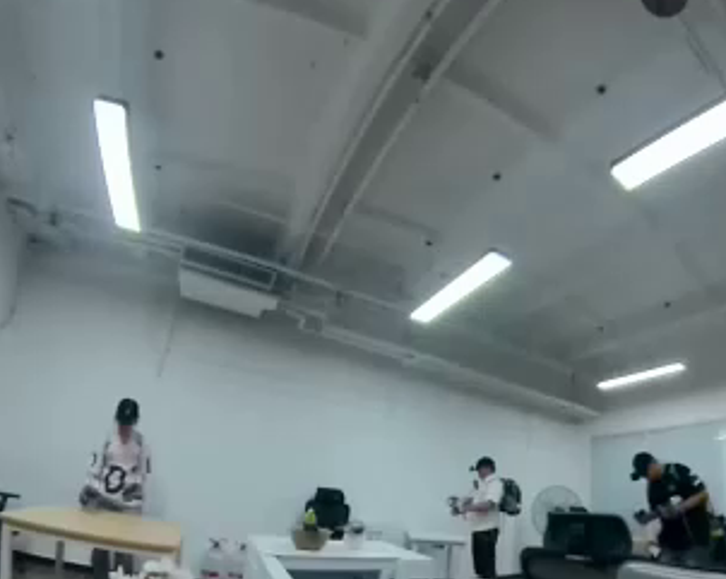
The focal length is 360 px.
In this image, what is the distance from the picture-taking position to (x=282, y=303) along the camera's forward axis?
148.62 inches

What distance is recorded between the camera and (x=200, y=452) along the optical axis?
3.326m

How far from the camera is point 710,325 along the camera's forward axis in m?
3.938

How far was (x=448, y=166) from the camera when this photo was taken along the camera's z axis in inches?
118.61

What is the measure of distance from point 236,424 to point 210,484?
2.223 ft

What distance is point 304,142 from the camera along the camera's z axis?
2.890 m

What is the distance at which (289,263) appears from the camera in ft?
12.982

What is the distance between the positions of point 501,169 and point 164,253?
311.3 centimetres

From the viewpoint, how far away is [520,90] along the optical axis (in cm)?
230.6

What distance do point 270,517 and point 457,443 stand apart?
101.55 inches

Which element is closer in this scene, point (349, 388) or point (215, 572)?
point (215, 572)

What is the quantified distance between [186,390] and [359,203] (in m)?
2.529

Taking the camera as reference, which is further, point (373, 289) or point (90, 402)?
point (373, 289)

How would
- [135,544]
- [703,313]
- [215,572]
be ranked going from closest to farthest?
1. [135,544]
2. [215,572]
3. [703,313]

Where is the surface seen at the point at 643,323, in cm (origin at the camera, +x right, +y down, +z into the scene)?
(386.0, 24.4, 423.3)

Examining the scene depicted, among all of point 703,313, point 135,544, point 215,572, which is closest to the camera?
point 135,544

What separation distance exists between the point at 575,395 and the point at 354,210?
16.233 ft

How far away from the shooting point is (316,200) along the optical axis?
319.8 cm

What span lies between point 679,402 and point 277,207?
597.9 cm

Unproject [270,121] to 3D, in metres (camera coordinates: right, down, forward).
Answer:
(-0.682, -1.250, 2.740)

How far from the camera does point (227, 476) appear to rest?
330.0cm

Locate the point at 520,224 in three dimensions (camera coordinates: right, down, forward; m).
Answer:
(1.470, -0.676, 3.380)

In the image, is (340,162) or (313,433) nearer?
(340,162)
